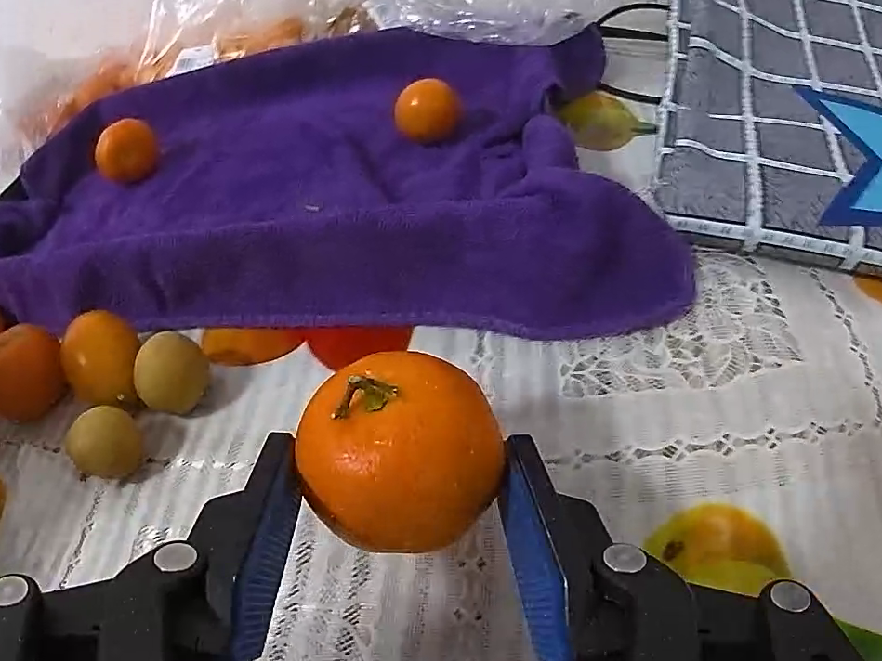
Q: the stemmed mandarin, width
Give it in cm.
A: 4.0
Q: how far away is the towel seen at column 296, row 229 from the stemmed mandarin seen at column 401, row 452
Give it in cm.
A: 10.6
